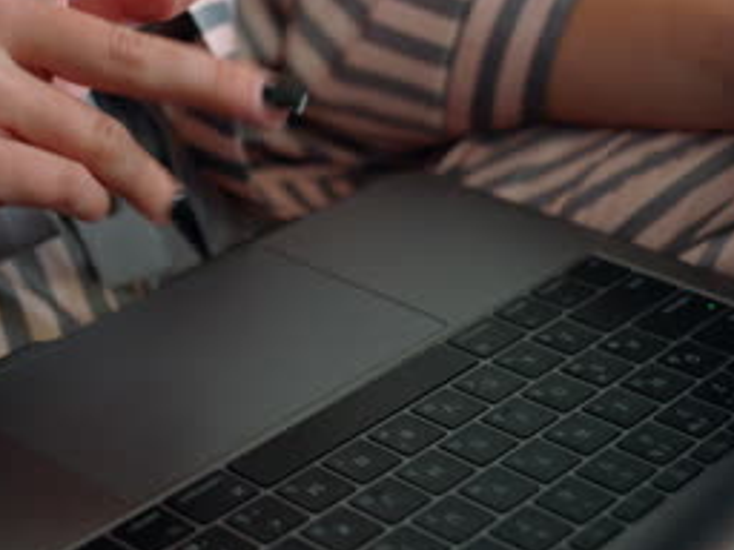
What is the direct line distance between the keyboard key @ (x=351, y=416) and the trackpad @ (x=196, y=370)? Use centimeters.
5.6 centimeters.
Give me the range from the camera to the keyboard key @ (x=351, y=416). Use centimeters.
68.6 centimeters.
